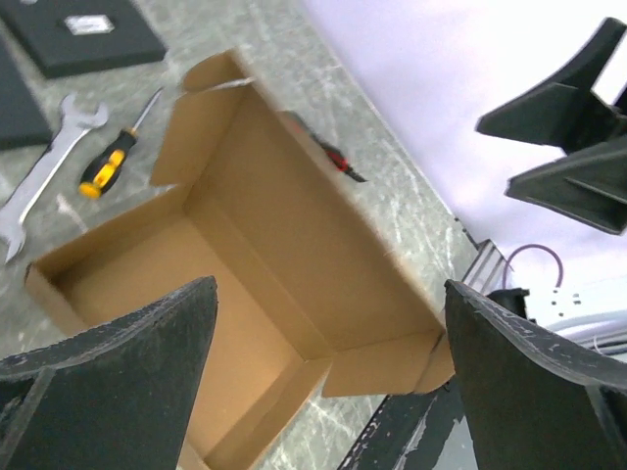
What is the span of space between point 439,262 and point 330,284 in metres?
0.428

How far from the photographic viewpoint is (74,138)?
0.487 m

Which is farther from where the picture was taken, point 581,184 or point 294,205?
point 294,205

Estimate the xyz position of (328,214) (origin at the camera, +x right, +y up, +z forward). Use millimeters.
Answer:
(13, 17, 353)

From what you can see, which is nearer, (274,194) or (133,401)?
(133,401)

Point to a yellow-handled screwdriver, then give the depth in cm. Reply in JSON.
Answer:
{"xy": [114, 162], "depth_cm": 47.7}

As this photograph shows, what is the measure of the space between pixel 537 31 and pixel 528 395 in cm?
78.3

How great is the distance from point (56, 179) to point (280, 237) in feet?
0.817

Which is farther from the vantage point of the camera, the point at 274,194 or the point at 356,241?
the point at 274,194

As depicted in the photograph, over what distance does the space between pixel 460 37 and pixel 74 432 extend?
84.6cm

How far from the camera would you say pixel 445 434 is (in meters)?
0.600

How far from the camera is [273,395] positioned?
0.492m

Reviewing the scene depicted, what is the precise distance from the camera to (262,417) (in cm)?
47.3

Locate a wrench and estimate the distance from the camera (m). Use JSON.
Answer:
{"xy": [31, 201], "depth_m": 0.441}

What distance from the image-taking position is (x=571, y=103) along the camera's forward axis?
31.6 centimetres

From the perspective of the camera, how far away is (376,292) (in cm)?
36.6

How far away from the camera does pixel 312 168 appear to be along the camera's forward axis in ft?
1.109

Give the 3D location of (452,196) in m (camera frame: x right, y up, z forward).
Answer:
(0.306, 0.085, 0.909)

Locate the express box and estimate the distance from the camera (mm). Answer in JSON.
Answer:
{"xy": [256, 256], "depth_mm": 470}

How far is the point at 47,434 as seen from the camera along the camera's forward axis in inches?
2.71
